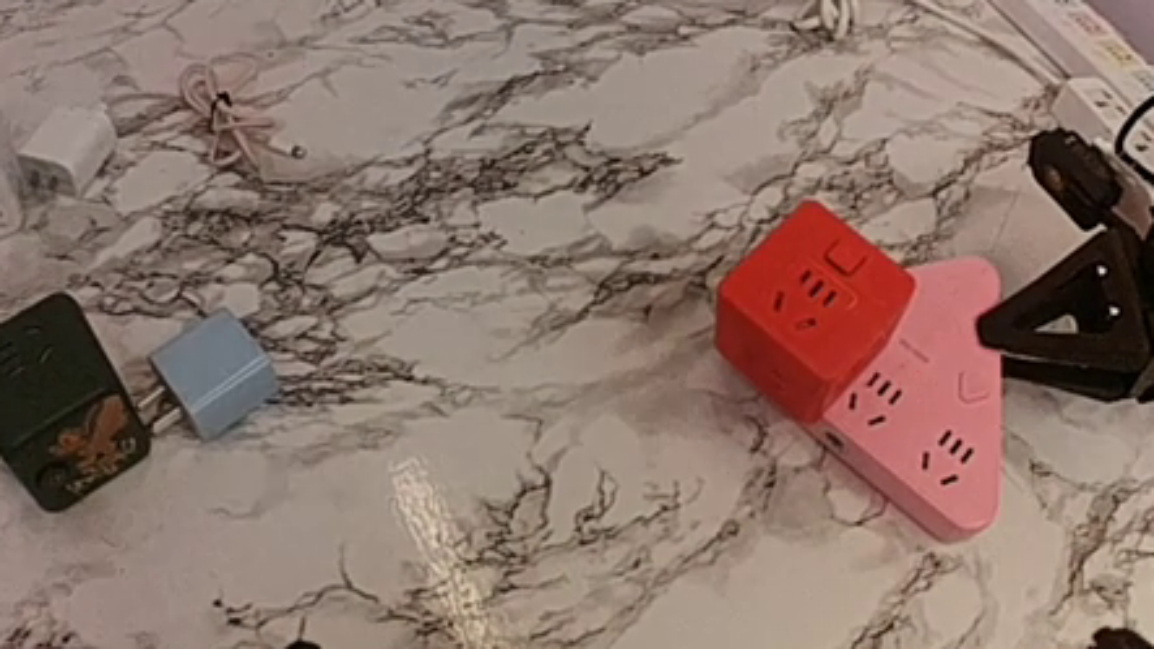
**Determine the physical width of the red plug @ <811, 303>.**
75 millimetres

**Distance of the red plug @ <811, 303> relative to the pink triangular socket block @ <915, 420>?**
85 millimetres

